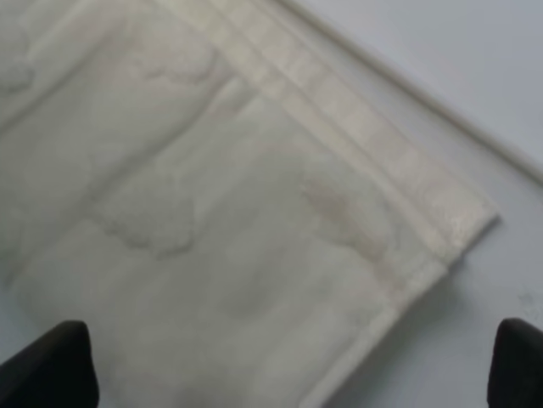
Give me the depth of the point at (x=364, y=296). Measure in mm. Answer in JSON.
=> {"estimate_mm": 176}
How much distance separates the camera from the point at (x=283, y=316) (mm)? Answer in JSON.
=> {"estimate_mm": 175}
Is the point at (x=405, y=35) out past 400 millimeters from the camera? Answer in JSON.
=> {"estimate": false}
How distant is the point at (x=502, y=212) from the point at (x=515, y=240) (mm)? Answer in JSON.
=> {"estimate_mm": 11}
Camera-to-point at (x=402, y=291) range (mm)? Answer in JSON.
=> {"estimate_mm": 176}
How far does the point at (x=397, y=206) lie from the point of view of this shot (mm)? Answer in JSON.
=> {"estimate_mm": 182}
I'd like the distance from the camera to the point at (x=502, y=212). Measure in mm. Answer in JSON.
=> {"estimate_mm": 180}
